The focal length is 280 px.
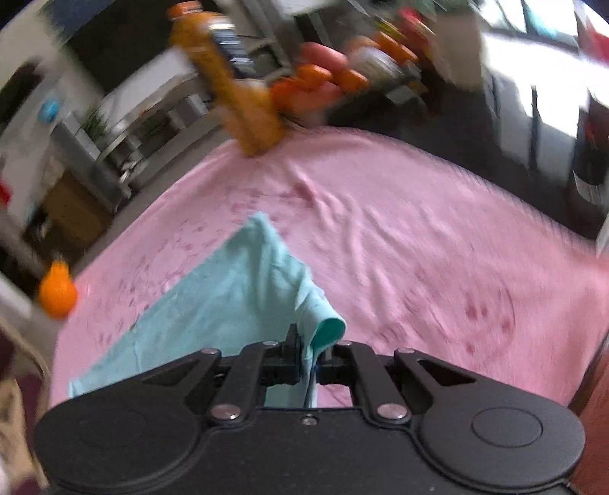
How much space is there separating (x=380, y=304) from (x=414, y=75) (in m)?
0.379

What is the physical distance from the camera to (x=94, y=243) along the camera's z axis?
185.3 centimetres

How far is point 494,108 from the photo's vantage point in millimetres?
232

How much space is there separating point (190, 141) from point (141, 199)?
631 mm

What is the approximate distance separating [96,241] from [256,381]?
252.6 centimetres

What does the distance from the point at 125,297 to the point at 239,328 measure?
0.230 metres

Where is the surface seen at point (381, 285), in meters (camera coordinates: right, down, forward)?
(0.043, 0.013, 0.170)

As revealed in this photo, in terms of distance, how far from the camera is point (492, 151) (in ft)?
0.638

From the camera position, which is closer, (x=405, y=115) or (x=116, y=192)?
(x=405, y=115)

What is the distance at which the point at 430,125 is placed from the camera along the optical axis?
25.1cm

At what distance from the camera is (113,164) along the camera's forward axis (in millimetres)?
1804

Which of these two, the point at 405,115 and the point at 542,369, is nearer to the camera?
the point at 542,369

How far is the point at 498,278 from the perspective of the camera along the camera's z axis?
136 mm

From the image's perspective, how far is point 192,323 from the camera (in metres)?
0.222

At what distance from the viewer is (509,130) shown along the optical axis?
20.1 cm

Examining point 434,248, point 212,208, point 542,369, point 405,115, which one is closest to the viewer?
point 542,369

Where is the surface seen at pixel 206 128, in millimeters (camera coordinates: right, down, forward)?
(-878, -1129, 2074)
